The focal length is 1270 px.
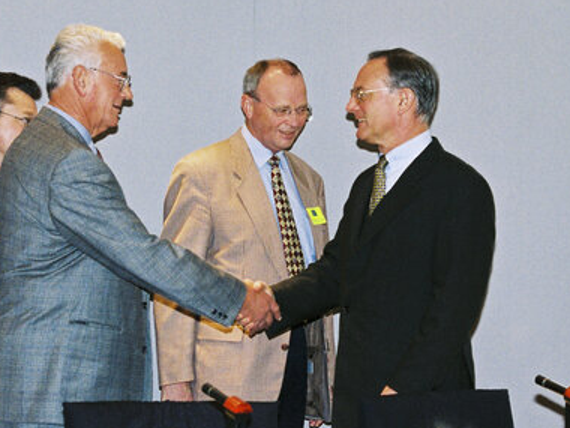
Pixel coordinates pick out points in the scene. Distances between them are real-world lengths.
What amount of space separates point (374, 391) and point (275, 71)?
146 cm

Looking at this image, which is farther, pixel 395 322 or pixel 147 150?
pixel 147 150

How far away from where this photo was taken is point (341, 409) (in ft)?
13.3

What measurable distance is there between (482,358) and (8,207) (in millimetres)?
2520

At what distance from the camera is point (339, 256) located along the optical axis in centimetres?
441

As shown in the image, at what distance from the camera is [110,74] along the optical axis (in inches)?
155

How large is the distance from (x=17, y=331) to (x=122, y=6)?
76.1 inches

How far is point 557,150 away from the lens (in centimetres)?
566

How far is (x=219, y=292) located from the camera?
3981 millimetres

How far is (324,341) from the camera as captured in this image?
490 cm

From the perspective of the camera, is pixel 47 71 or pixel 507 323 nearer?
pixel 47 71

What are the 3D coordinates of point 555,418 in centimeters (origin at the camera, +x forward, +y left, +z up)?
(562, -120, -90)

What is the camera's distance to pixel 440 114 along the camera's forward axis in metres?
5.55

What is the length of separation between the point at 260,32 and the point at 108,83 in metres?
1.53

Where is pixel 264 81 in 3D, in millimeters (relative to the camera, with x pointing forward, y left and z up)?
(4876, 78, 507)

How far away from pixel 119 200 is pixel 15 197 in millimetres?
315

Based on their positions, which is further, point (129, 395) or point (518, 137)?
point (518, 137)

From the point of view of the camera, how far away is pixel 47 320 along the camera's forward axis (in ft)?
12.2

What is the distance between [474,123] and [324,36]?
776 mm

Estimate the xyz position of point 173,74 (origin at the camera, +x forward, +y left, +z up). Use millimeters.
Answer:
(5253, 464, 579)

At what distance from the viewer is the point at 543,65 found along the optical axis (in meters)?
5.66
